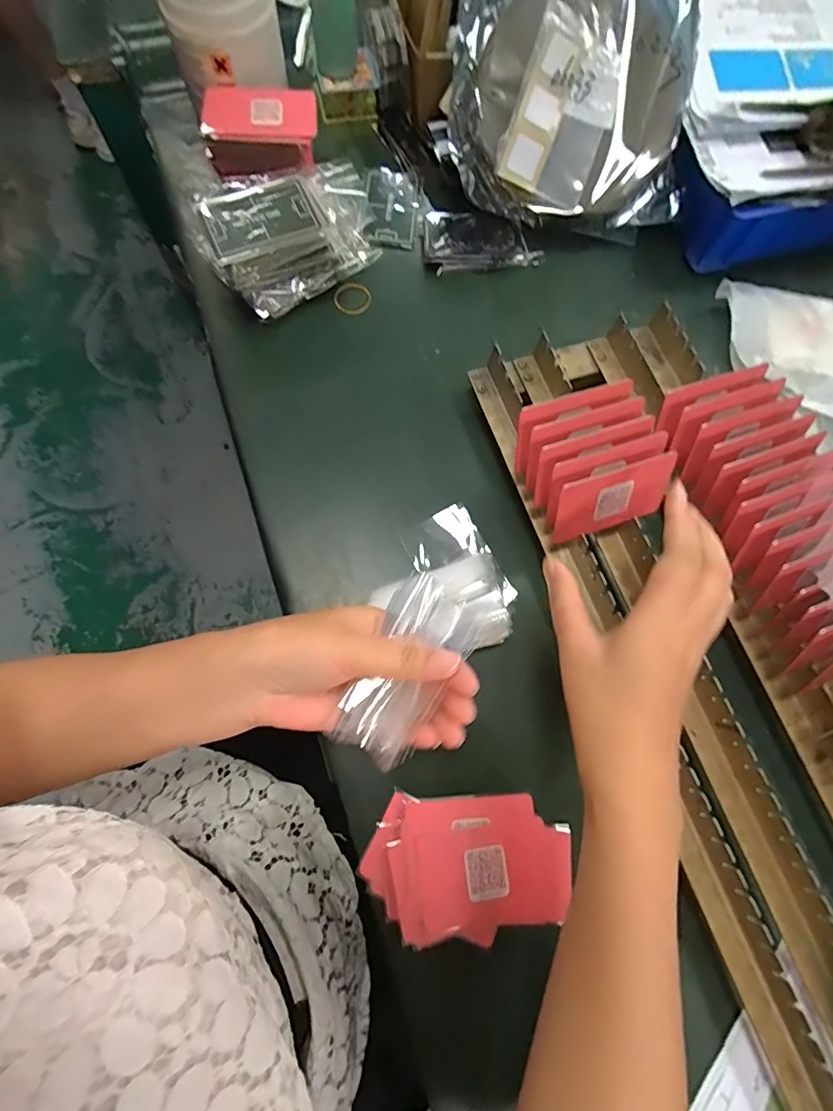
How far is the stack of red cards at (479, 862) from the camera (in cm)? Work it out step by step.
Edge pixels: (358, 870), (571, 870)
Physical size ≈ 13.8 cm
Size in pixels = 571 - 358 = 213 px
Focal length ≈ 490 px
Depth = focal length × physical size / size in pixels = 490 × 13.8 / 213 = 31.7 cm
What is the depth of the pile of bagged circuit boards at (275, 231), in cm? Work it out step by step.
Edge pixels: (197, 249), (368, 206)
Physical size ≈ 14.9 cm
Size in pixels = √((368 - 197)² + (249 - 206)²) = 176 px
Depth = focal length × physical size / size in pixels = 490 × 14.9 / 176 = 41.5 cm
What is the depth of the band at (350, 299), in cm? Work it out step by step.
Edge pixels: (332, 299), (372, 299)
Physical size ≈ 3.6 cm
Size in pixels = 372 - 332 = 40 px
Depth = focal length × physical size / size in pixels = 490 × 3.6 / 40 = 44.1 cm
